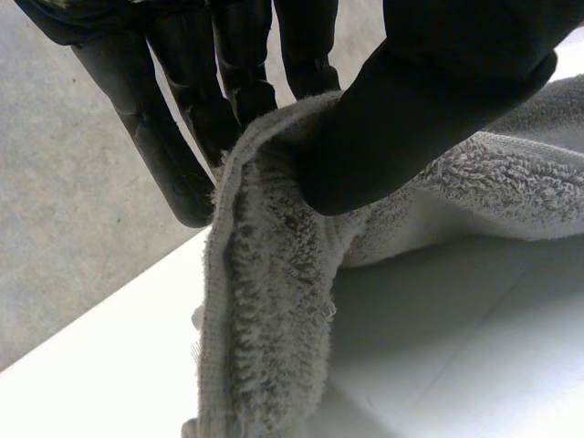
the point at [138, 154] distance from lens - 61.4 cm
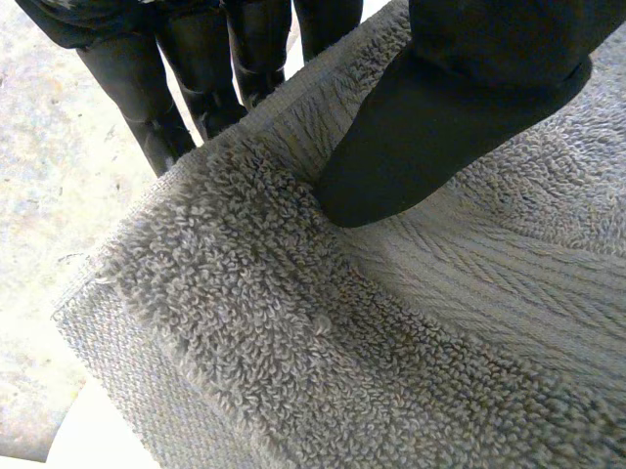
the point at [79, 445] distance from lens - 43.1 cm
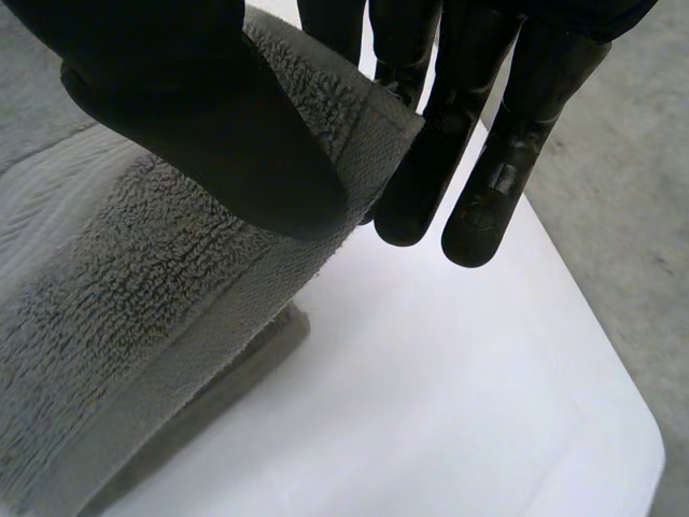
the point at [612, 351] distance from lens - 60.1 cm
